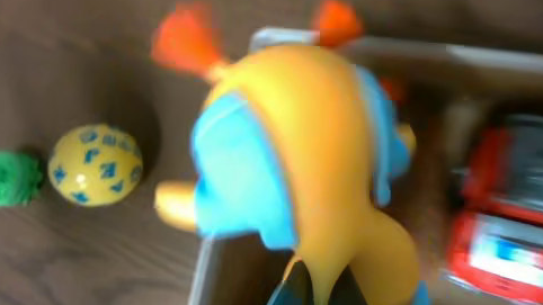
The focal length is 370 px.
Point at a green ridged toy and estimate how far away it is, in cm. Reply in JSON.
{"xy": [10, 173], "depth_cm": 33.2}
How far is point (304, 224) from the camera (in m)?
0.09
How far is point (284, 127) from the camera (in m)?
0.09
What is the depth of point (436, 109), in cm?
25.7
